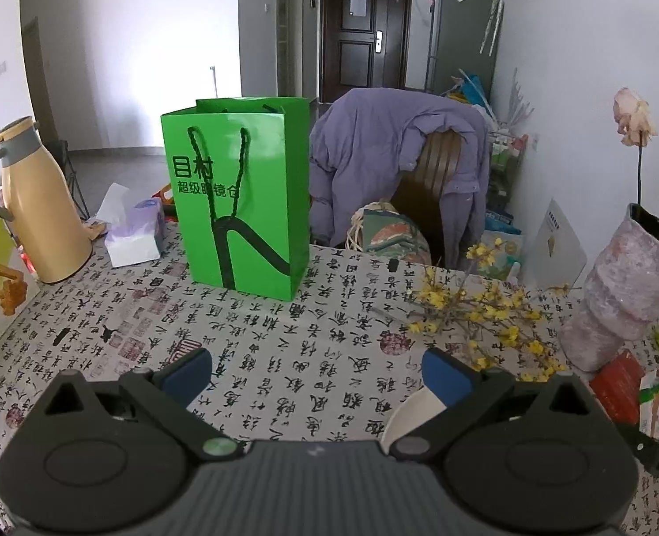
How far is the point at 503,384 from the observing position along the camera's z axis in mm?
81

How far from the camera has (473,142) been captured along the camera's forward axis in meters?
0.890

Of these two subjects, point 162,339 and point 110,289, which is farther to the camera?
point 110,289

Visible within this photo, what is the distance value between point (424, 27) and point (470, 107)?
151.94 inches

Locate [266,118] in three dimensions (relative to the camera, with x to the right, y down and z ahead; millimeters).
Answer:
(-70, -168, 339)

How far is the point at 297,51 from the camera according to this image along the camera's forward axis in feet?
11.528

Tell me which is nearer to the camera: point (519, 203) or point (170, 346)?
point (170, 346)

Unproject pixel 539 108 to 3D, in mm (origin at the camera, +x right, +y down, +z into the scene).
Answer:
(1198, -899, 1433)

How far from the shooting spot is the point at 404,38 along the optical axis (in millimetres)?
3702

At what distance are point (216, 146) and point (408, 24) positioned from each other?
15.288 feet

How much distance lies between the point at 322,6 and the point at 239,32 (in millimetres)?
2404

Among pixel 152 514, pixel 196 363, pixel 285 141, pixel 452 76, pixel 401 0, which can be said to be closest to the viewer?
pixel 152 514

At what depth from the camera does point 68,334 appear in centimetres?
42.3

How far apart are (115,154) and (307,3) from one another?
120.22 inches

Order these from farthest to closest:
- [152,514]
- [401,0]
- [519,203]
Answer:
1. [401,0]
2. [519,203]
3. [152,514]

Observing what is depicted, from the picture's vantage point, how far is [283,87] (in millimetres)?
3430

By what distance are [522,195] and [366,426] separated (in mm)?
1782

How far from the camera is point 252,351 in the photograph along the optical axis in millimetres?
440

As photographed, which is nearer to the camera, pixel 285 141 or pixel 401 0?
pixel 285 141

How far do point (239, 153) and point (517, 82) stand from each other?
89.42 inches

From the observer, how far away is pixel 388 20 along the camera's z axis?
3585 millimetres

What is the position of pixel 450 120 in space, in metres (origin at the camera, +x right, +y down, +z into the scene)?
(0.379, -0.454, 0.904)

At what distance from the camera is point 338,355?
443 millimetres
